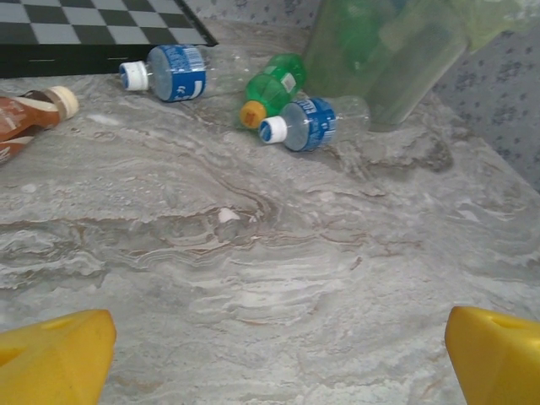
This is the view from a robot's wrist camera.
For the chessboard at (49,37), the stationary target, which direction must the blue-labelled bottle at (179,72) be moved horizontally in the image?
Left.

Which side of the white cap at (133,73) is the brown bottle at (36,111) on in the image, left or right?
Left.

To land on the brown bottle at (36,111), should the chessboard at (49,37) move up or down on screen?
Down.

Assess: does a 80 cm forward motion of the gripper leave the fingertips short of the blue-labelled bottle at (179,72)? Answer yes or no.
No.

